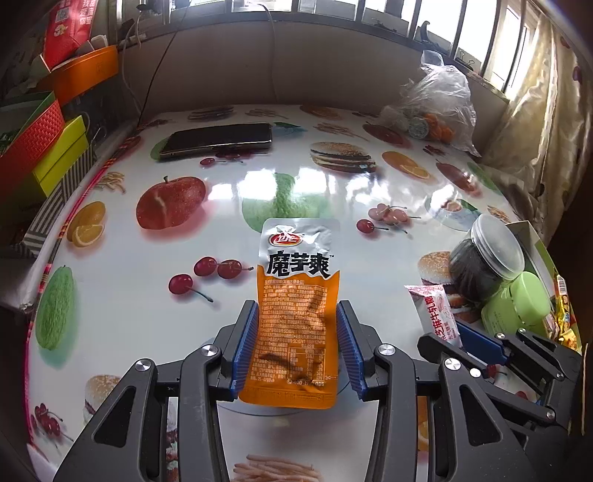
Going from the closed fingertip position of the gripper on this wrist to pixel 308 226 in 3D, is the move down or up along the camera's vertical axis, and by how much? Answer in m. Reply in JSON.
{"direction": "up", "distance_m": 0.050}

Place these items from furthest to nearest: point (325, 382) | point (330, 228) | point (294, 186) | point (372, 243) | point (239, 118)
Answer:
point (239, 118), point (294, 186), point (372, 243), point (330, 228), point (325, 382)

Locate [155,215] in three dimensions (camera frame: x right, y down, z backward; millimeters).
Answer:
(-142, -35, -200)

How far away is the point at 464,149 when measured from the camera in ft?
1.19

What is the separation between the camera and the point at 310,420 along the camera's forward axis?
114mm

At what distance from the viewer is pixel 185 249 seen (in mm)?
181

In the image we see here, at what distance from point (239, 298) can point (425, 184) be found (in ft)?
0.94

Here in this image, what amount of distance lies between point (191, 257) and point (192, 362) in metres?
0.12

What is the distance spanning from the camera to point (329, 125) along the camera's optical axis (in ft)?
1.17

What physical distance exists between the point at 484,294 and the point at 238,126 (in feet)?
1.26

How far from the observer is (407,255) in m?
0.20

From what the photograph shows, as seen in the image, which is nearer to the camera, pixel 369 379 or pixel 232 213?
pixel 369 379

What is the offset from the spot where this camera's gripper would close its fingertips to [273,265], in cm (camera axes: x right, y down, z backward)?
(-1.3, -2.5, -1.0)

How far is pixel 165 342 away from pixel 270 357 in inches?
3.21

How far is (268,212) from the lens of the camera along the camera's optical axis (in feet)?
0.70

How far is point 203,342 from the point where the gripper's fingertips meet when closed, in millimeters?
69

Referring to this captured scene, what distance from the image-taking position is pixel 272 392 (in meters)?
0.10

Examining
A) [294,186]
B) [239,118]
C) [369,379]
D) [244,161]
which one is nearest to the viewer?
[369,379]

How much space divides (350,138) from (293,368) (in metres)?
0.34

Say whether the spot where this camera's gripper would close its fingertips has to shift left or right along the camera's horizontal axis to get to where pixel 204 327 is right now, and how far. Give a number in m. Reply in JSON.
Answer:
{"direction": "left", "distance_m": 0.063}

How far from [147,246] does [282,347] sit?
153 millimetres

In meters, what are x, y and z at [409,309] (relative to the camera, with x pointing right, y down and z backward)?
(0.094, 0.049, -0.166)

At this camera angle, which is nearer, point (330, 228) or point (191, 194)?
point (330, 228)

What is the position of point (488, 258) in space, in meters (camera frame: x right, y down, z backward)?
(0.161, 0.008, -0.139)

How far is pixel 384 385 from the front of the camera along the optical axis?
0.207 ft

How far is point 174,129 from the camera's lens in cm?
32.0

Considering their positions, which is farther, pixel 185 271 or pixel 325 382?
pixel 185 271
